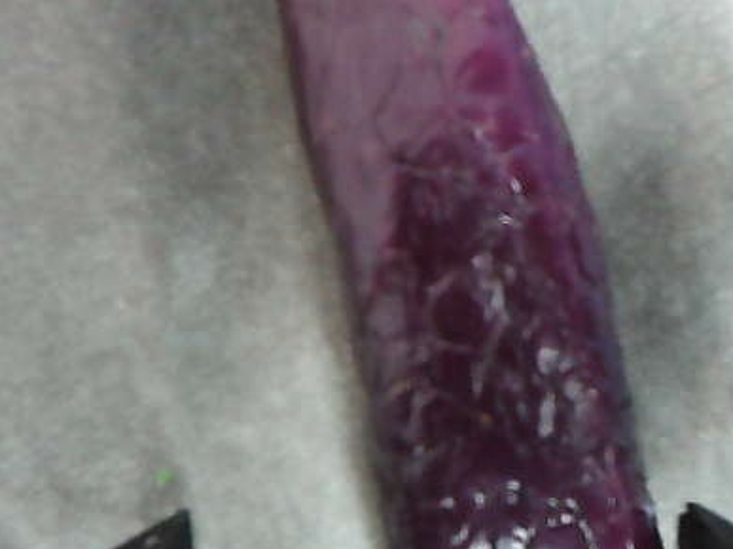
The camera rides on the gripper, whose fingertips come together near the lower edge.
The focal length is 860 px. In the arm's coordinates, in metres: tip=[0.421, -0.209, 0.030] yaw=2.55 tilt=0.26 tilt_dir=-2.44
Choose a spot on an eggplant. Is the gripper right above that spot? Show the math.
Eggplant: at (489, 421)
Going straight down, the gripper lands at: (436, 536)
Error right in the image ≈ 0.005 m
Error up in the image ≈ 0.023 m
Image right, in the arm's axes = (cos(yaw), sin(yaw)) = (cos(2.55), sin(2.55)) = (-0.830, 0.558)
Image up, in the arm's axes = (-sin(yaw), cos(yaw)) = (-0.558, -0.830)
Move = error right × image right + error up × image up = 0.005 × (-0.830, 0.558) + 0.023 × (-0.558, -0.830) = (-0.017, -0.016) m
Goal = tip + move = (0.421, -0.209) + (-0.017, -0.016) = (0.404, -0.225) m
Length of the move = √((-0.017)² + (-0.016)²) = 0.023 m
Lined up (within 0.02 m)? 0.023 ≥ 0.02, so no
